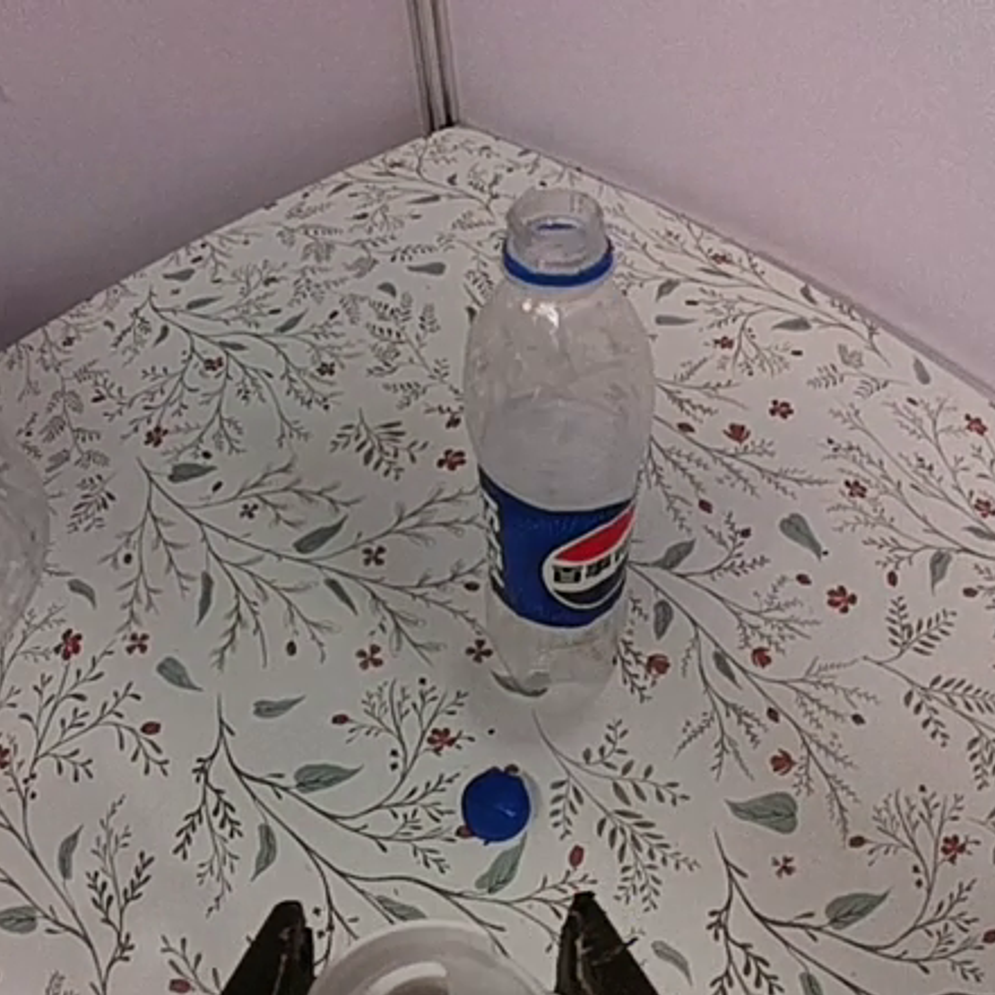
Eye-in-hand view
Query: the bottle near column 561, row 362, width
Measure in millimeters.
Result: About 55 millimeters, judging by the image.
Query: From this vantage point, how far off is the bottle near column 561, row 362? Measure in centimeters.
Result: 20.8 centimeters.
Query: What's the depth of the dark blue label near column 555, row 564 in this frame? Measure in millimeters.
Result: About 269 millimeters.
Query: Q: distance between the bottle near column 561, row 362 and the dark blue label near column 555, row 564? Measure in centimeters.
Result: I'd say 8.4 centimeters.
